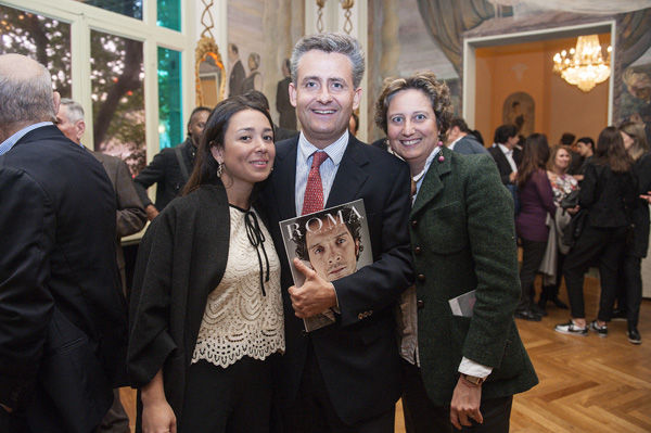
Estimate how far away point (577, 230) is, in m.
5.223
